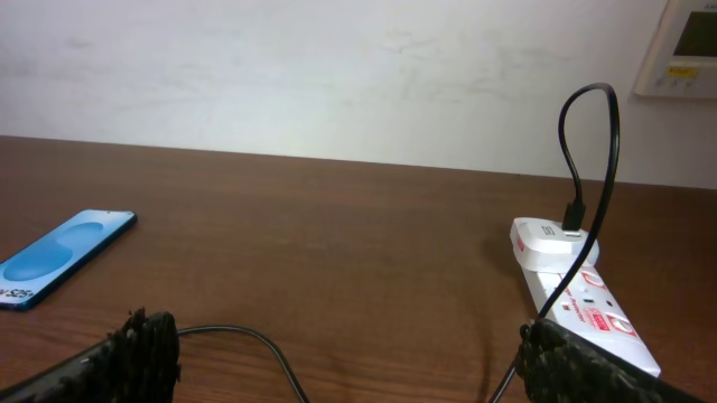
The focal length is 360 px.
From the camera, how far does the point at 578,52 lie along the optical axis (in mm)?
518

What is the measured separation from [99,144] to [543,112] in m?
0.779

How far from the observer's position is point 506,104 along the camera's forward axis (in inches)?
22.27

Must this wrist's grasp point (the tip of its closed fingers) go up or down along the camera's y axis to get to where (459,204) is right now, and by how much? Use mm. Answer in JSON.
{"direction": "up", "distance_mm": 29}

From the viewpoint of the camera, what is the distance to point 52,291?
34.0 centimetres

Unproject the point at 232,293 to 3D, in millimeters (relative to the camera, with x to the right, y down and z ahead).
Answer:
(-117, 89, 346)

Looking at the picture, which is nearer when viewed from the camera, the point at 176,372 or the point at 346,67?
the point at 176,372

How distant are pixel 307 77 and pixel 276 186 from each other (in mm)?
185

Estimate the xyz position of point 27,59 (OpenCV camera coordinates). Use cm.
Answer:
(-56.7, -24.3, 62.4)

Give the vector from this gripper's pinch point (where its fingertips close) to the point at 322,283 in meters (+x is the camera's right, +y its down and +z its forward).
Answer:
(-0.033, 0.048, 0.267)

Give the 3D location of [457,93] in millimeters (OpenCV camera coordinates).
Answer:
(160, -167, 567)

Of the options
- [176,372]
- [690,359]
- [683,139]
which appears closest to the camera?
[176,372]

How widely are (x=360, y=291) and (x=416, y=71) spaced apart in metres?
0.365

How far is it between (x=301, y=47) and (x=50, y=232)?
410 mm

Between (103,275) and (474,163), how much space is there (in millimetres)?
541

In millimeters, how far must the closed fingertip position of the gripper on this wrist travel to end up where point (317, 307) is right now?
250

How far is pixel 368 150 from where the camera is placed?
2.064 ft

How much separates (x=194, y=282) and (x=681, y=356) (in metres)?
0.436

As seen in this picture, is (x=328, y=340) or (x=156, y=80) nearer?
(x=328, y=340)

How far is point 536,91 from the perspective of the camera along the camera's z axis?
0.551 meters

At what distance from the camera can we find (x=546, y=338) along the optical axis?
0.086m

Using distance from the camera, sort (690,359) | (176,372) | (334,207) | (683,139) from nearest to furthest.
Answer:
(176,372) < (690,359) < (334,207) < (683,139)

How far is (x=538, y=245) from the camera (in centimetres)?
33.7

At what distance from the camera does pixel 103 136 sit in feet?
2.221

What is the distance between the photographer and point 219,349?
291 millimetres

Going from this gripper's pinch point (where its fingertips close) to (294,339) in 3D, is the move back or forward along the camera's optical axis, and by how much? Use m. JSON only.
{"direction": "forward", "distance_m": 0.207}

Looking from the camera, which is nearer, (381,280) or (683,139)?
(381,280)
